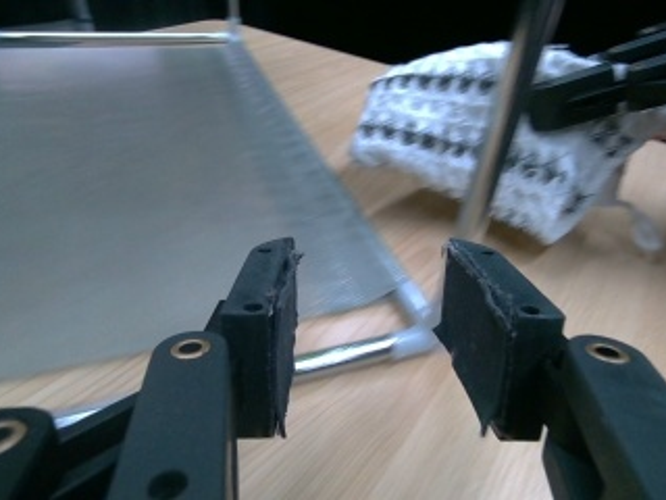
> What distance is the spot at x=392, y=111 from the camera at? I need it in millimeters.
240 mm
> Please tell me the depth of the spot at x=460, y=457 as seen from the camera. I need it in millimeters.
160 mm
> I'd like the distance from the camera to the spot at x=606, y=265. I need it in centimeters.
25.5 cm
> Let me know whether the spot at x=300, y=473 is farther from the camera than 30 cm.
no
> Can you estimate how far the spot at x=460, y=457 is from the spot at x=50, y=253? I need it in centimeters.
21.1 cm
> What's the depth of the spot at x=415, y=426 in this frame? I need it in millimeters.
168 mm
